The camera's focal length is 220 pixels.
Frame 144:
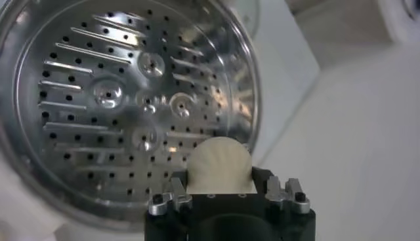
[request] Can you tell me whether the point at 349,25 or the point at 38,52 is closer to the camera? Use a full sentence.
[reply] Out of the point at 349,25 and the point at 38,52, closest to the camera is the point at 38,52.
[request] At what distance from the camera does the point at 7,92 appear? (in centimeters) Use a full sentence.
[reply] Seen from the camera, the point at 7,92 lies at a depth of 20.9 cm.
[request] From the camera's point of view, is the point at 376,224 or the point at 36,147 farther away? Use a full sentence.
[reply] Between the point at 36,147 and the point at 376,224, the more distant from the lens is the point at 376,224.
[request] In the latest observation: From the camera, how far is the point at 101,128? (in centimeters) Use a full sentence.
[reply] The camera is separated from the point at 101,128 by 27.4 cm.
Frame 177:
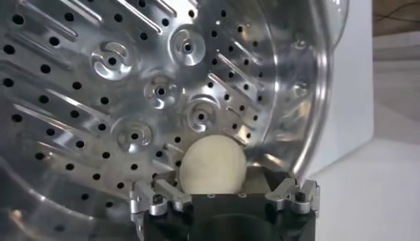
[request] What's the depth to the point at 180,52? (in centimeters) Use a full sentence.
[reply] From the lens, the point at 180,52 is about 21.4 cm away.
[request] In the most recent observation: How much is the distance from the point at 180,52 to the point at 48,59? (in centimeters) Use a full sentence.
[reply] A straight line from the point at 180,52 to the point at 48,59 would be 11.0 cm long.
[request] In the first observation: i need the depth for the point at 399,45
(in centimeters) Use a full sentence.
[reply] The camera sees the point at 399,45 at a depth of 60.4 cm.
